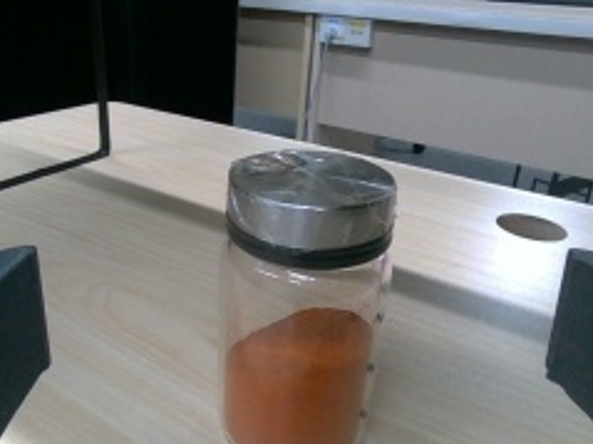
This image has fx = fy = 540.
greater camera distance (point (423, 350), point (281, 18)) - point (281, 18)
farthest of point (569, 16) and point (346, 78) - point (346, 78)
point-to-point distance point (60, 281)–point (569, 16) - 1.50 m
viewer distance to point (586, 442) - 0.26 m
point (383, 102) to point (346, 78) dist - 0.15 m
